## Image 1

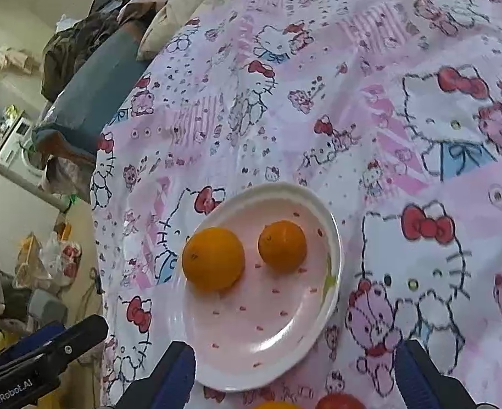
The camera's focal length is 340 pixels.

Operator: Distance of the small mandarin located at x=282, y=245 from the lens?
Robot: About 28.2 centimetres.
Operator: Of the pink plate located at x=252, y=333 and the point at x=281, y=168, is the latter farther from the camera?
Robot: yes
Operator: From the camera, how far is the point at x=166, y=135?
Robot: 54.8 centimetres or so.
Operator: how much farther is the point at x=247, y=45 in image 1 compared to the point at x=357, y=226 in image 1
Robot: Depth difference is 24.3 centimetres.
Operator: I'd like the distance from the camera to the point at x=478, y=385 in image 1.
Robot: Its depth is about 15.1 centimetres.
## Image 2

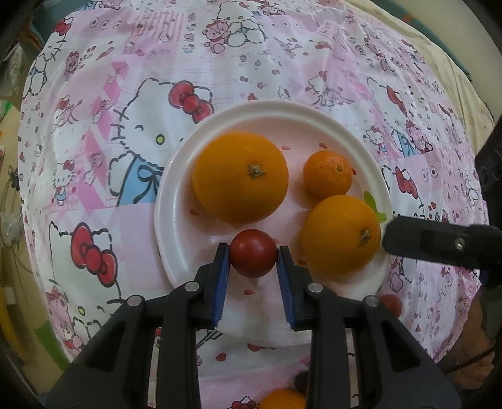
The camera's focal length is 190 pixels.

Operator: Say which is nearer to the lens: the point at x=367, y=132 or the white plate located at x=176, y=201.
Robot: That would be the white plate located at x=176, y=201.
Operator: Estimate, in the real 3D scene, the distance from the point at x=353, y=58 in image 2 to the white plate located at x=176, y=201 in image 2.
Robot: Roughly 35.1 centimetres.
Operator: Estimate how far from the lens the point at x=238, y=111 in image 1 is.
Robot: Its depth is about 46.3 centimetres.
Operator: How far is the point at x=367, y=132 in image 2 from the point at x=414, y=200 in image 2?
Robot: About 10.4 centimetres, straight-line.
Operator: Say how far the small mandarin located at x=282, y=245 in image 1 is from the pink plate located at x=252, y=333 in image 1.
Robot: Approximately 8.5 centimetres.
